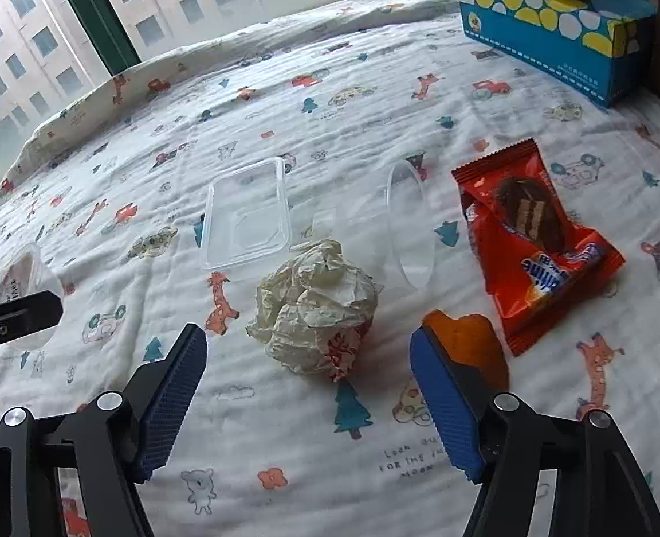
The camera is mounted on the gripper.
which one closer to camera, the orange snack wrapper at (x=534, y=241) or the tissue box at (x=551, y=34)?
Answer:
The orange snack wrapper.
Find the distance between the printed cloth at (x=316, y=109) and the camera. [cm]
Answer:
32.1 cm.
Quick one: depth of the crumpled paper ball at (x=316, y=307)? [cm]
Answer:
14.2 cm.
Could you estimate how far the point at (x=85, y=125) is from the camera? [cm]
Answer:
44.8 cm.
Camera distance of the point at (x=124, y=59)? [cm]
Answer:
42.2 cm.
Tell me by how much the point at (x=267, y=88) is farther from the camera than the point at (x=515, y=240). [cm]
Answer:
21.4 cm.
